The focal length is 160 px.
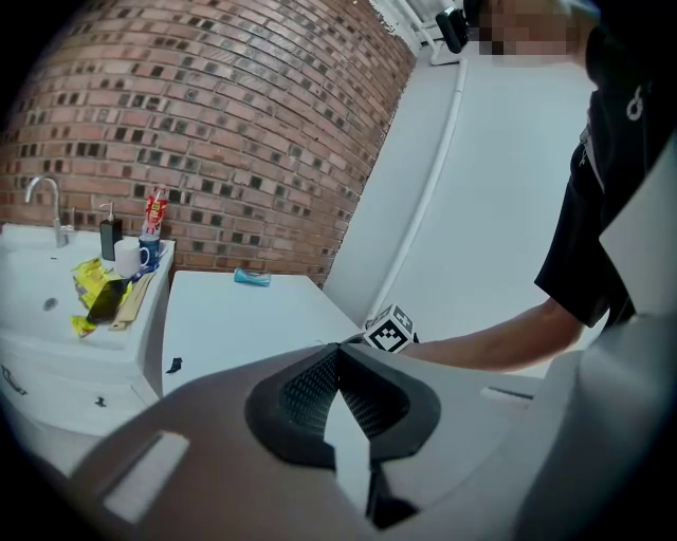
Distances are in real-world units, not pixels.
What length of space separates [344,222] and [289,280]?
0.476 m

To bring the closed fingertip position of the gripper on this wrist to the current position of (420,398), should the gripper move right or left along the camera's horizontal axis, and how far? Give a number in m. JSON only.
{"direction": "right", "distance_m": 0.022}

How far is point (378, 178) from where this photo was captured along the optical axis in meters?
0.838

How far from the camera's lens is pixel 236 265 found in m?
0.668

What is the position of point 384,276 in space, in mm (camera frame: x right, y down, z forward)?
(224, 44, 780)

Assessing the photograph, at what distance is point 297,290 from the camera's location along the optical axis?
0.699 m

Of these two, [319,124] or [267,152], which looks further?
[319,124]

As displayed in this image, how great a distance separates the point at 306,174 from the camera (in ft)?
2.198

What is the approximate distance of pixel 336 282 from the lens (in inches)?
39.88

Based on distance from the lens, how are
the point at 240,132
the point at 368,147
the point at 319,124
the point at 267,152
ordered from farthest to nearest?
the point at 368,147 > the point at 319,124 > the point at 267,152 > the point at 240,132

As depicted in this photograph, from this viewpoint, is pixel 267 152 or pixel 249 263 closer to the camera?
pixel 267 152

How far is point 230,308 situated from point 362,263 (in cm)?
66.6

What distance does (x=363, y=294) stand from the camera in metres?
0.864

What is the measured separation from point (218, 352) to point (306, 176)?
2.415ft

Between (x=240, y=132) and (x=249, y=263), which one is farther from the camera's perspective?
(x=249, y=263)

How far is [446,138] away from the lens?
544 millimetres

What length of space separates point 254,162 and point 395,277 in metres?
0.780

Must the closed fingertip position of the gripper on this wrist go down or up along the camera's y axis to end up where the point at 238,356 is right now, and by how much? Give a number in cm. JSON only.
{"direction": "down", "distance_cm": 15.4}

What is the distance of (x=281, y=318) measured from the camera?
0.493 m

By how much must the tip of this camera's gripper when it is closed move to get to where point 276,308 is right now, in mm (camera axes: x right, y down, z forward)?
(-228, 88, 420)

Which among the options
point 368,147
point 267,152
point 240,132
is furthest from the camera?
point 368,147

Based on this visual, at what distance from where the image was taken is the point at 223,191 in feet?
1.640

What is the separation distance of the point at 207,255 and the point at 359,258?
0.747 m

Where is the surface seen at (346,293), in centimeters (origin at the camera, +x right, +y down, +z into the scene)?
(4.2, 15.4, 95.0)

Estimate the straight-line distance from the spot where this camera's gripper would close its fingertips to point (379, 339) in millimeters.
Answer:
188

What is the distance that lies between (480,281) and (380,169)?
772 mm

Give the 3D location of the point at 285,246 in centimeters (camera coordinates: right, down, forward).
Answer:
(-27.6, -10.6, 78.5)
